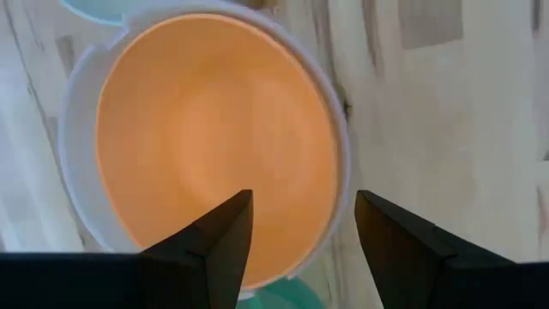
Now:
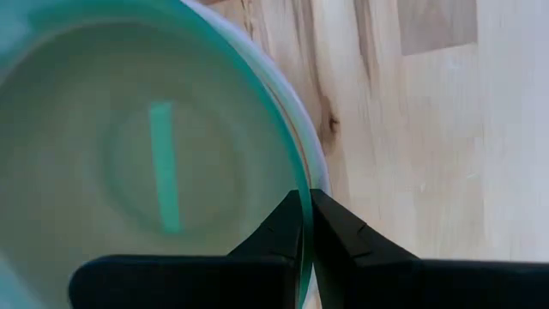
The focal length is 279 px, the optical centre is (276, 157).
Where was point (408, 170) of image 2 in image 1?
[408, 141]
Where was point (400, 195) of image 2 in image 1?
[401, 162]
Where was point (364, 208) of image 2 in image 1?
[372, 173]
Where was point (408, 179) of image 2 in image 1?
[408, 149]
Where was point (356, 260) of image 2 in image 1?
on the gripper
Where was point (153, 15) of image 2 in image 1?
out of view
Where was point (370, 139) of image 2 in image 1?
[377, 116]
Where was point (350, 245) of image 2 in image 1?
on the gripper
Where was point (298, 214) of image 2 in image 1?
on the gripper
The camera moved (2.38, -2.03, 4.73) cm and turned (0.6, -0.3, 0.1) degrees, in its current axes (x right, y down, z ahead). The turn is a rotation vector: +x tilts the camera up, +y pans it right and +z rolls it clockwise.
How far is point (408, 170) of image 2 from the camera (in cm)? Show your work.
In image 1: (408, 141)
Lens distortion: small
Corrected for the turn = (408, 141) rotated by (-0.6, 0.3, -0.1) degrees = (410, 144)
Shift in y = 144 - 170 = -26 px
Pixels from centre = 144 - 157 = -13 px
Depth = (focal length * move down - pixels from centre * move ahead) / shift = (279 * (-2.03) - (-13) * 4.73) / (-26) = (-566.37 - (-61.49)) / (-26) = -504.88 / (-26) = 19.4 cm
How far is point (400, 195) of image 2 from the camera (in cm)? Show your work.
In image 1: (401, 162)
Lens distortion: small
Corrected for the turn = (401, 162) rotated by (-0.6, 0.3, -0.1) degrees = (403, 165)
Shift in y = 165 - 195 = -30 px
Pixels from centre = 165 - 157 = 8 px
Depth = (focal length * move down - pixels from centre * move ahead) / shift = (279 * (-2.03) - 8 * 4.73) / (-30) = (-566.37 - 37.84) / (-30) = -604.21 / (-30) = 20.1 cm
